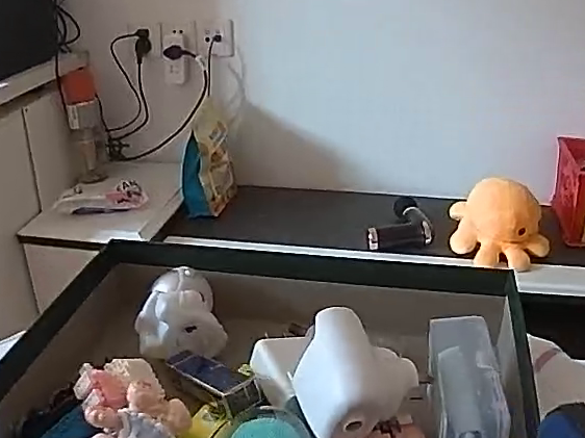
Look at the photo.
(1) If the gripper fingers can only open to 9 centimetres, is the white figurine at (174, 319) narrow enough to fit between them?
Solution: yes
(2) Determine whether the white figurine at (174, 319) must move left or right to become horizontally centred in the image.
Solution: right
